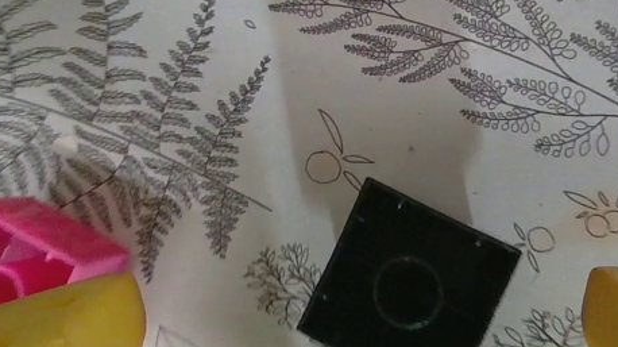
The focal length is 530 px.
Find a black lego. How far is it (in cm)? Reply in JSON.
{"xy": [410, 290], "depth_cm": 9.8}
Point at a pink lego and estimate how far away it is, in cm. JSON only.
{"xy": [3, 262], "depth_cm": 11.8}
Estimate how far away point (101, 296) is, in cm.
8.1
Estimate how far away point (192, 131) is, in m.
0.132
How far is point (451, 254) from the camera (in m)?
0.098
